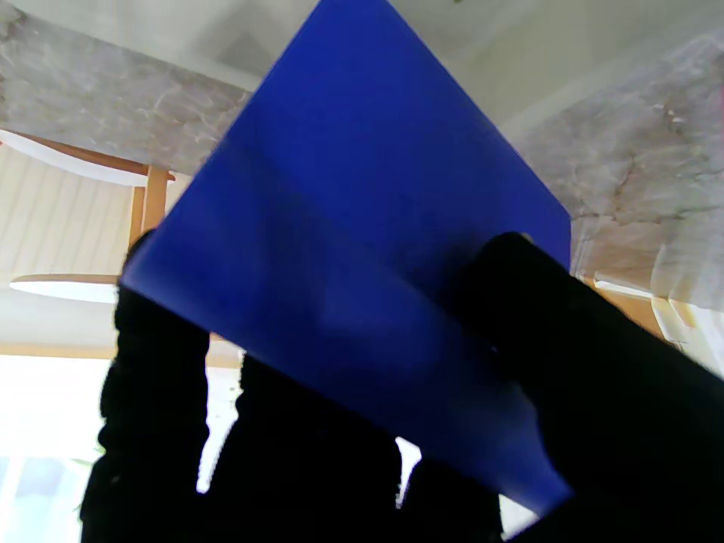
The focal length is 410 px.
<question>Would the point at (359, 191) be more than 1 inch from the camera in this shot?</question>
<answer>yes</answer>
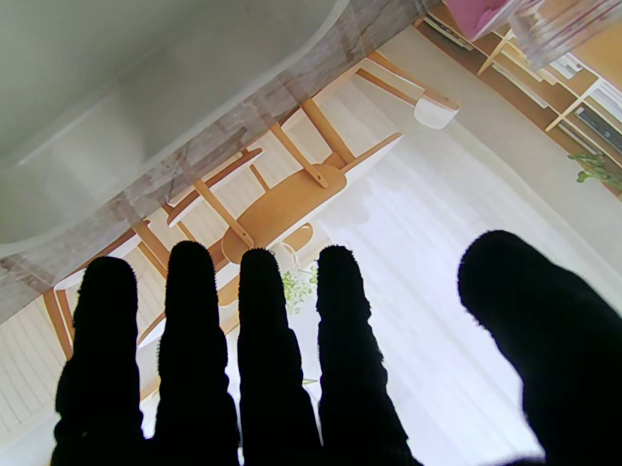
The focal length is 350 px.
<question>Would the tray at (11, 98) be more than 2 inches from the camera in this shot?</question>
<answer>yes</answer>
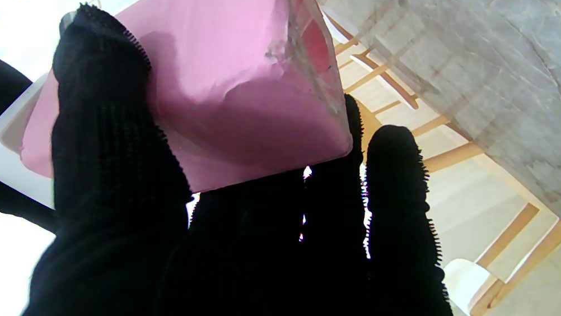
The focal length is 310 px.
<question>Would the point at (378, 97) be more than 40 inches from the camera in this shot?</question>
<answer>no</answer>
